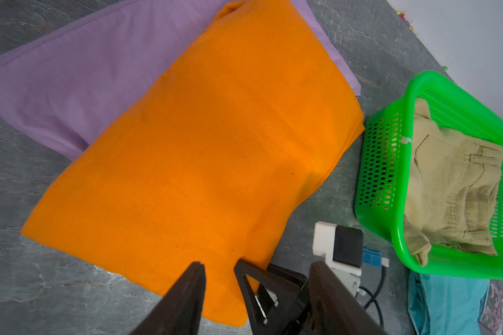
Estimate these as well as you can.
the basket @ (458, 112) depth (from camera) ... 32.0 centimetres.
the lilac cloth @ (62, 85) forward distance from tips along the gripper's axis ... 14.4 centimetres.
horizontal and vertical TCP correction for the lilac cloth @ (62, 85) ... Left 19.5 centimetres, then up 6.8 centimetres.
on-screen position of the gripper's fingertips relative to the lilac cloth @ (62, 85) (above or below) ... Below.
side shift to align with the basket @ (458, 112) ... Right 35.1 centimetres.
